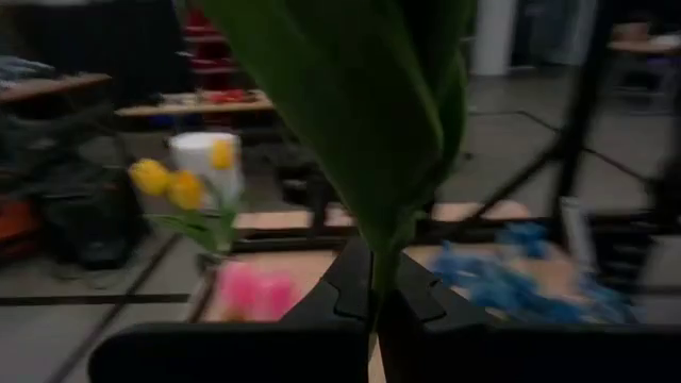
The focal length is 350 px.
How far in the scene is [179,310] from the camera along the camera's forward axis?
1.764 meters

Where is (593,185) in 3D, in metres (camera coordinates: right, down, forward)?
(1.939, -0.067, 2.643)

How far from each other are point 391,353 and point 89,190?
2346 mm

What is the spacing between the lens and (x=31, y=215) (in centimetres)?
203.8

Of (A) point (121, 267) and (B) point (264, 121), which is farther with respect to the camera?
(B) point (264, 121)

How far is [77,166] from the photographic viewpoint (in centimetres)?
229.4

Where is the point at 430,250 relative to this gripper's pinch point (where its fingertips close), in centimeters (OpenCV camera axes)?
(18.1, 10.4, 64.6)

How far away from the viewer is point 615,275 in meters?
0.776

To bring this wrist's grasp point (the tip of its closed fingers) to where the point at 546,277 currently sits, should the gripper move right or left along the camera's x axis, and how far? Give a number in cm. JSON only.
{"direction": "right", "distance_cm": 38.1}

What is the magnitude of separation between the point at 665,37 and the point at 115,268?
5708 millimetres

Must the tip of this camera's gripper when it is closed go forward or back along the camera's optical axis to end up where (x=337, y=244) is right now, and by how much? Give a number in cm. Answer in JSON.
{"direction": "forward", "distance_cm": 67.3}

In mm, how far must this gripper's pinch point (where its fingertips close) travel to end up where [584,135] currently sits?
720

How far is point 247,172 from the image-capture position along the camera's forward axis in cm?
326.3

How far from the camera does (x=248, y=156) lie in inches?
142.04

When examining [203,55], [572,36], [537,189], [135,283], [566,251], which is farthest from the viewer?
[572,36]

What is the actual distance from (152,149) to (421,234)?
386.3 cm

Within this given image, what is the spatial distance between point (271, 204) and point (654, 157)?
10.935ft

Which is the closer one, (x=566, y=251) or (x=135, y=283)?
(x=566, y=251)

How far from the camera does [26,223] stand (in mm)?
2130

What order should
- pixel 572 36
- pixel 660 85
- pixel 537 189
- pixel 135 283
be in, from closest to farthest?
pixel 135 283 → pixel 537 189 → pixel 660 85 → pixel 572 36

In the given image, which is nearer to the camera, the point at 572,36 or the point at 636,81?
the point at 636,81

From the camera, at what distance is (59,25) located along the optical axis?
144.93 inches

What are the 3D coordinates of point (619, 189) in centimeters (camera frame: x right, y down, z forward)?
(207.4, -3.2, 255.2)

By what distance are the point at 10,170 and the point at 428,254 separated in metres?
3.121

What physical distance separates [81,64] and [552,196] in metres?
4.685

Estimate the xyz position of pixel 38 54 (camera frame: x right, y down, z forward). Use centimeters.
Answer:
(-330.6, -151.6, 370.6)

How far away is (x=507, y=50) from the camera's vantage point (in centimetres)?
534.1
